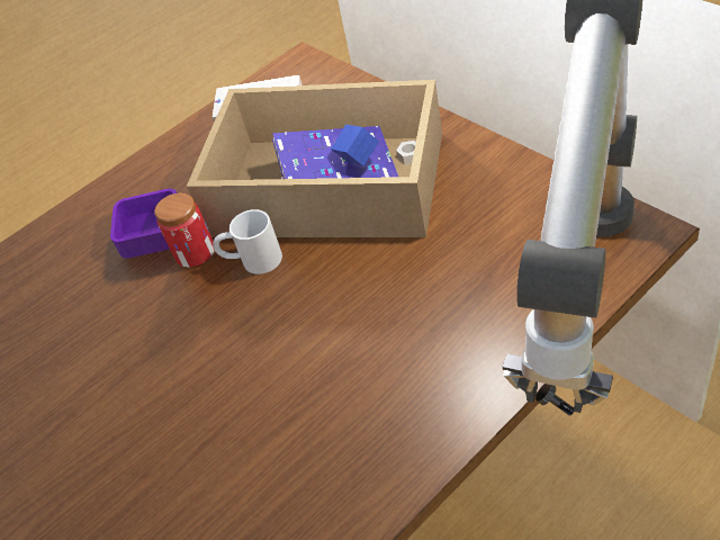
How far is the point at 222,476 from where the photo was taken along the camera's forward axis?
112.7cm

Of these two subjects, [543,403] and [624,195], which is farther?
[624,195]

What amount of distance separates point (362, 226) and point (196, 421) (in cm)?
40.9

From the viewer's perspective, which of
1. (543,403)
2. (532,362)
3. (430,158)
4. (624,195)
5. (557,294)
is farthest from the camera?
(430,158)

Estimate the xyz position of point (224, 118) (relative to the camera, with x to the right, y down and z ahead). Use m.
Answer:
(-0.239, -0.267, 1.476)

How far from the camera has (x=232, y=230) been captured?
52.64 inches

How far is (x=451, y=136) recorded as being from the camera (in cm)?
151.5

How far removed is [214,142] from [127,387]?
1.458 ft

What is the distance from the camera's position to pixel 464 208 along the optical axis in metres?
1.387

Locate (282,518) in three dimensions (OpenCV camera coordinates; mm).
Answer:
(-99, 317, 1071)

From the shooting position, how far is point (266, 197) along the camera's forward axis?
1.349 m

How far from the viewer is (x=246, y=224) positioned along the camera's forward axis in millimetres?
1368

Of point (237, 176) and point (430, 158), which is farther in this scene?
point (237, 176)

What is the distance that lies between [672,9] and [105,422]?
3.359ft

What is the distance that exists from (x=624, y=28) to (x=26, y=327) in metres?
1.022

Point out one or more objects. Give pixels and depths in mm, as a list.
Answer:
- tray [138,225]: 1497 mm
- mug [254,249]: 1325 mm
- bolt [549,395]: 1001 mm
- nut [406,152]: 1499 mm

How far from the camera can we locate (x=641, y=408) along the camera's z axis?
1.873 metres

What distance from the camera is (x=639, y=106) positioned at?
1.384m
